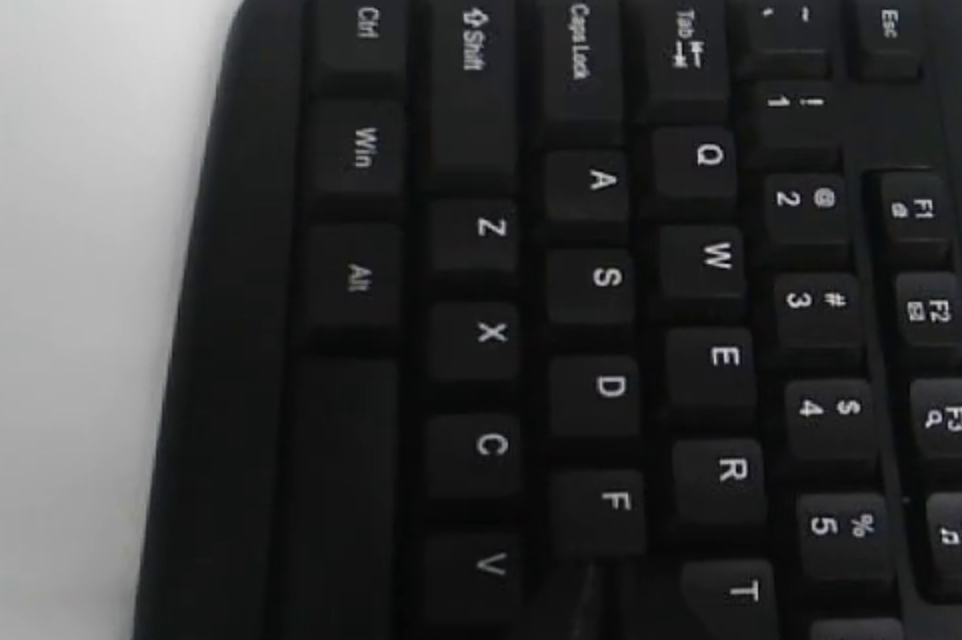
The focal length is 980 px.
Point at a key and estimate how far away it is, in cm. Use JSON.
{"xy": [473, 57], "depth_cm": 17.4}
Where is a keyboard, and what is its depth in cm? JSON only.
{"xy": [581, 267], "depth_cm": 16.3}
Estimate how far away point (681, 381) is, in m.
0.157
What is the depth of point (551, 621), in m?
0.097
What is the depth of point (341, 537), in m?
0.147
